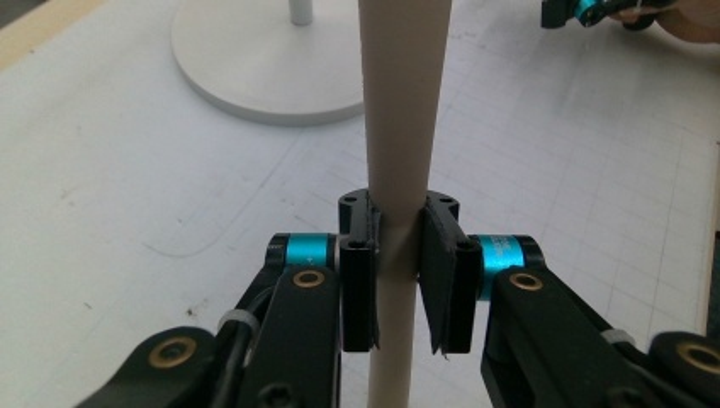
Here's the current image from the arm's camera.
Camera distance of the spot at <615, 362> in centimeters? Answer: Relative to the camera, the spot at <615, 362> sits at a depth of 5.1 centimetres.
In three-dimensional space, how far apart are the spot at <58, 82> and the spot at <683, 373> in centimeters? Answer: Going straight from the spot at <58, 82> to the spot at <683, 373> covers 37.5 centimetres.
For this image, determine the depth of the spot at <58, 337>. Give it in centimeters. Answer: Seen from the camera, the spot at <58, 337> lies at a depth of 19.6 centimetres.
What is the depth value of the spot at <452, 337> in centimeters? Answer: Measured from the camera, the spot at <452, 337> is 7.9 centimetres away.
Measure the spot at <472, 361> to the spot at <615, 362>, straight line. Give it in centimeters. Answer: The spot at <472, 361> and the spot at <615, 362> sit about 16.6 centimetres from each other.
